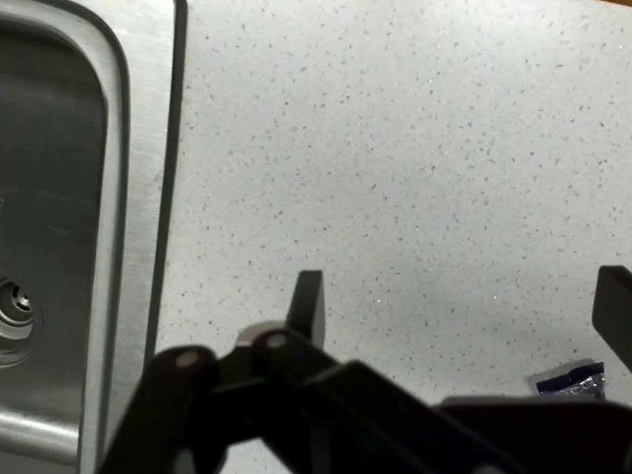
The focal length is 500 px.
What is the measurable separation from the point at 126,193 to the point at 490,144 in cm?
24.2

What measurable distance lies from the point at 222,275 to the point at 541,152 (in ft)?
0.744

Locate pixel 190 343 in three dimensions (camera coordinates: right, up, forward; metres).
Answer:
(-0.089, -0.076, 0.374)

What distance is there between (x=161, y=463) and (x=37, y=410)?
0.570 m

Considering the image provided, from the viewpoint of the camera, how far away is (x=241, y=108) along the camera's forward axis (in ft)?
1.074

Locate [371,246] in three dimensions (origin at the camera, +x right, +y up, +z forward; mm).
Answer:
(38, -6, 336)

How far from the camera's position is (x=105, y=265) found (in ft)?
1.206

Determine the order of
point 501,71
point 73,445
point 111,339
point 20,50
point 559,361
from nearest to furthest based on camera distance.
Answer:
point 501,71 → point 559,361 → point 111,339 → point 20,50 → point 73,445

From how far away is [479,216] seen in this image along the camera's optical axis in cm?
32.0

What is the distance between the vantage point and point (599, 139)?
29.7 centimetres

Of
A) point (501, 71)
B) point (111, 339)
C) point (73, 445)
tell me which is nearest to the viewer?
point (501, 71)

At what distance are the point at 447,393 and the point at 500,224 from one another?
128 mm

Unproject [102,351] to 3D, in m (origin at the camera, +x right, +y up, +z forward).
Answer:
(-0.154, -0.083, 0.385)

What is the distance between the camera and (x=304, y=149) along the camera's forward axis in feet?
1.074

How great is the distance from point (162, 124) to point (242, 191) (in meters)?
0.066

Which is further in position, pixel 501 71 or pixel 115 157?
pixel 115 157

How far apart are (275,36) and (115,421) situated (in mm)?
302

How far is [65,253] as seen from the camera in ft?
1.698

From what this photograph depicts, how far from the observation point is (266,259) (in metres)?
0.350

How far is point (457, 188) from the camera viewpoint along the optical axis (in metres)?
0.318

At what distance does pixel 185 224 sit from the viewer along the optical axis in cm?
35.2

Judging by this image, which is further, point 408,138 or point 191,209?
point 191,209

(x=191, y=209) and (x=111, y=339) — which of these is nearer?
(x=191, y=209)
